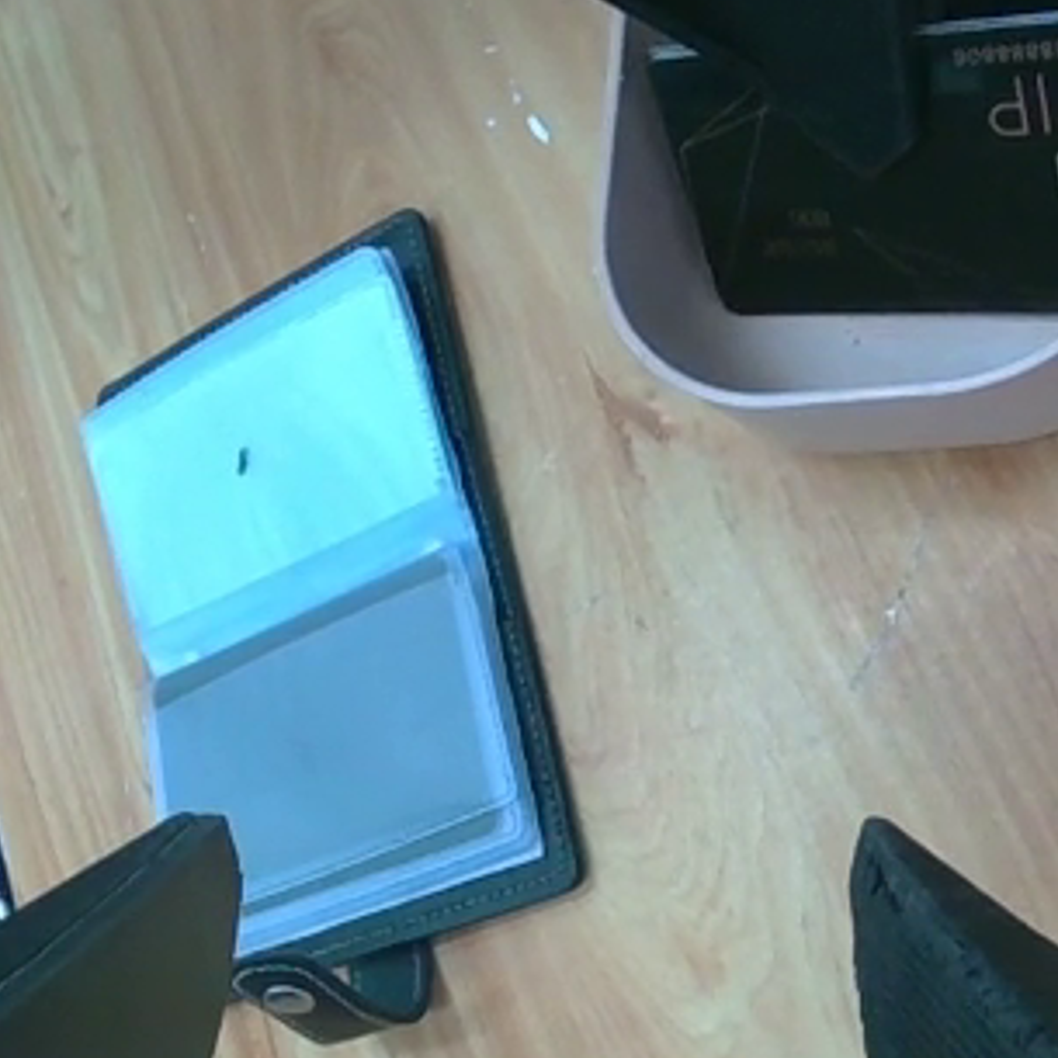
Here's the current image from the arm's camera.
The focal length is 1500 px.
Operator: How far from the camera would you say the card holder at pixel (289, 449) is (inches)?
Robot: Roughly 13.1in from the viewpoint.
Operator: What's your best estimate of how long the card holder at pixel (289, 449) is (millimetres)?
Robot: That's around 163mm.
